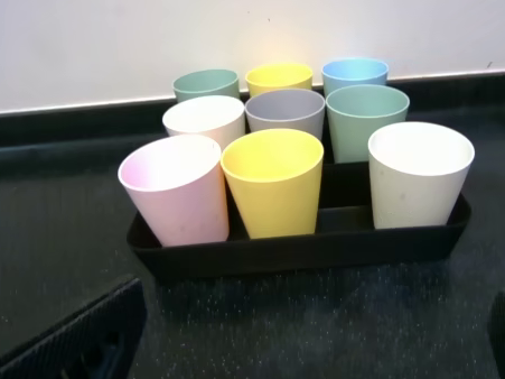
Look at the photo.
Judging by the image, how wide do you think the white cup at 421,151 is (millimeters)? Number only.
65
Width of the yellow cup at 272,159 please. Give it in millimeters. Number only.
64
